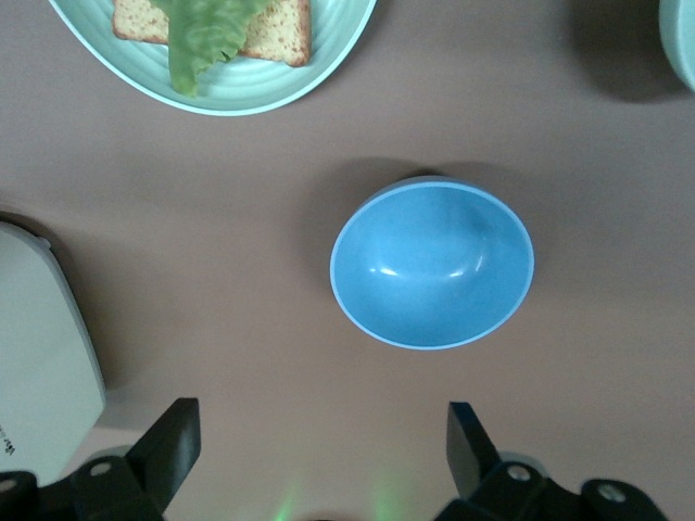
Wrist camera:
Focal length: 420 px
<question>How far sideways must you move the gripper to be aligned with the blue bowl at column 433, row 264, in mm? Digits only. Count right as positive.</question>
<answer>75</answer>
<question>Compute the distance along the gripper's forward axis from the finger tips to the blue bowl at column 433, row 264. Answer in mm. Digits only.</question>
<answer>173</answer>
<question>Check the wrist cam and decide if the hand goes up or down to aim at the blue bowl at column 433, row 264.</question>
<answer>up</answer>
